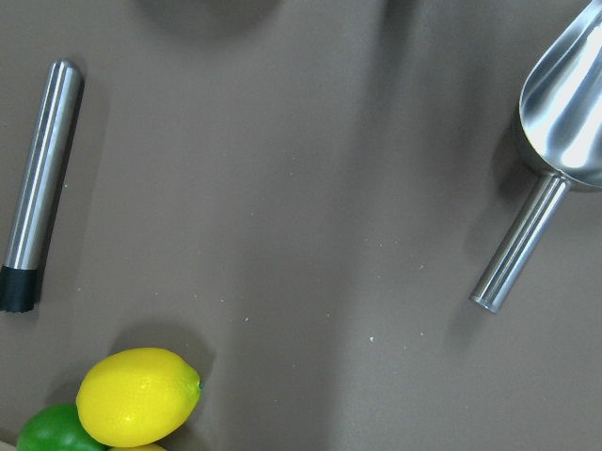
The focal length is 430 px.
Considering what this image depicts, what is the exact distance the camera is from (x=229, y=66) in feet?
1.135

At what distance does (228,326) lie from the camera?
0.344 metres

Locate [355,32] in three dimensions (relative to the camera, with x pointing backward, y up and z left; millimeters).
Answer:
(-332, 147, -40)

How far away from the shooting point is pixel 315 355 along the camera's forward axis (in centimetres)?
33.4

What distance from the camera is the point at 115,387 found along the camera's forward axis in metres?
0.296

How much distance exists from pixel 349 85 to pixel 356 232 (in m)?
0.113

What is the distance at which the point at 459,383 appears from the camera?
1.046 feet

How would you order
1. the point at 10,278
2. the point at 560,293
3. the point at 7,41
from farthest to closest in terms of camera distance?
1. the point at 7,41
2. the point at 10,278
3. the point at 560,293

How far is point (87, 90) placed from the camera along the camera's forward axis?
364 mm

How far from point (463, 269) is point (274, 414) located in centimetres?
18.2

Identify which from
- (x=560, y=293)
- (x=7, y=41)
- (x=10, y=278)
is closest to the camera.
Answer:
(x=560, y=293)

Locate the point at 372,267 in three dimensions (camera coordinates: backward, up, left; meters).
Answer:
(-0.328, -0.033, -0.053)

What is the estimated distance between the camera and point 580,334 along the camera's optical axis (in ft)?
1.007

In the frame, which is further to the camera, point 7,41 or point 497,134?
point 7,41

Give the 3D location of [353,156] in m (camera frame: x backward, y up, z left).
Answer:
(-0.331, 0.052, -0.039)

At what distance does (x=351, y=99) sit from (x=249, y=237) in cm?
13.2

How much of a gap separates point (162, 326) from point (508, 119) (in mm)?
309

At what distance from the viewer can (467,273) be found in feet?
1.045

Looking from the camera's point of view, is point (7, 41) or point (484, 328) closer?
point (484, 328)

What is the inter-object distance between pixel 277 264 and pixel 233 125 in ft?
0.379

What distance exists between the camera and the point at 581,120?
0.285m

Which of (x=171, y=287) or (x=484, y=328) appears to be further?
(x=171, y=287)

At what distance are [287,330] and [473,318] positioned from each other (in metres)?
0.139
